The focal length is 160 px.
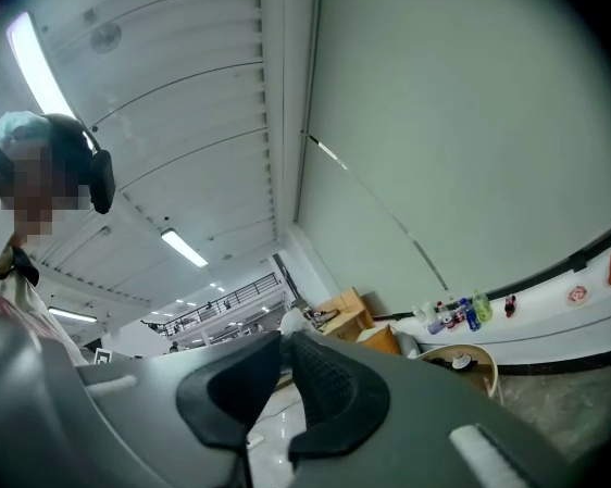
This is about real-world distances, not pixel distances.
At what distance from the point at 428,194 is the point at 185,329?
6.710 m

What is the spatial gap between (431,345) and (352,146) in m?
1.712

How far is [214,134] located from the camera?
56.03 inches

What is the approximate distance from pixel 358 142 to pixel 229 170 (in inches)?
62.42

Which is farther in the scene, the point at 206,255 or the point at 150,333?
the point at 150,333

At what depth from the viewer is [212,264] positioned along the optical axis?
3.422 metres

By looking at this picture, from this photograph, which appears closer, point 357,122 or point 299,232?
point 357,122

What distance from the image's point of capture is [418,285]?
1.236 meters

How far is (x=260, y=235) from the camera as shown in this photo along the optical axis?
3.598 m

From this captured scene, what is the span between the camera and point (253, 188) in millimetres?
2423

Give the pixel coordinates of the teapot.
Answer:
(459, 361)

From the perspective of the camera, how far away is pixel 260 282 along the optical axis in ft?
15.955

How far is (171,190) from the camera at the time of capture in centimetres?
159.2

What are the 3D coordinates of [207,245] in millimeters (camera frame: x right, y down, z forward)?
(-1870, 8, 2804)

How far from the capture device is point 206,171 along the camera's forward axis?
5.608 ft

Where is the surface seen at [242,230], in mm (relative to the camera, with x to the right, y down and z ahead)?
(-1239, -268, 3112)

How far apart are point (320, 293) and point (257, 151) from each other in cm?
265.1

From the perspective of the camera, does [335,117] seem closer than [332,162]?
Yes
